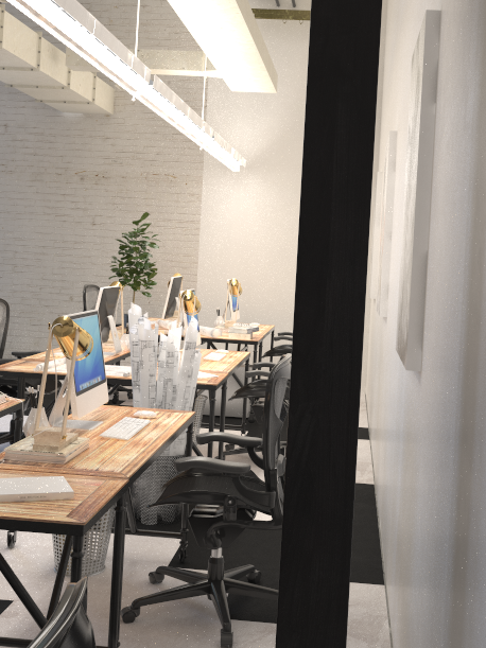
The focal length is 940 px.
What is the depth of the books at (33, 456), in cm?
345.3
